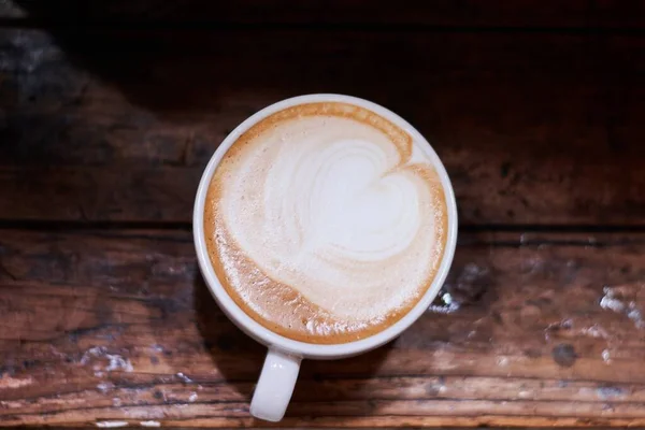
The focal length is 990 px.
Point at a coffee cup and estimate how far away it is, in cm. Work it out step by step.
Position in the image: (329, 213)
Edges: (268, 419), (361, 100)
Span in pixels = √((361 − 268)² + (419 − 100)²) = 332 px
True span ≈ 12.4 cm
Depth = focal length × true span / span in pixels = 990 × 12.4 / 332 = 37.0 cm
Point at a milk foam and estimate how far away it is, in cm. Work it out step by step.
Position in the image: (334, 215)
Edges: (231, 148), (431, 277)
Span in pixels = √((431 − 231)² + (277 − 148)²) = 238 px
True span ≈ 8.9 cm
Depth = focal length × true span / span in pixels = 990 × 8.9 / 238 = 37.0 cm
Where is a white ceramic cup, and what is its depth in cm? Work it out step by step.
Position in the image: (283, 345)
Edges: (267, 419), (363, 100)
Span in pixels = √((363 − 267)² + (419 − 100)²) = 333 px
True span ≈ 11.9 cm
Depth = focal length × true span / span in pixels = 990 × 11.9 / 333 = 35.4 cm
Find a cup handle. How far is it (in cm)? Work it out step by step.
Position in the image: (275, 386)
Edges: (263, 418), (286, 354)
Span in pixels = √((286 − 263)² + (418 − 354)²) = 68 px
True span ≈ 2.4 cm
Depth = focal length × true span / span in pixels = 990 × 2.4 / 68 = 34.9 cm
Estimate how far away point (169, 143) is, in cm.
42.1
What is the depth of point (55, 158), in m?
0.418
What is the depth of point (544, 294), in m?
0.408
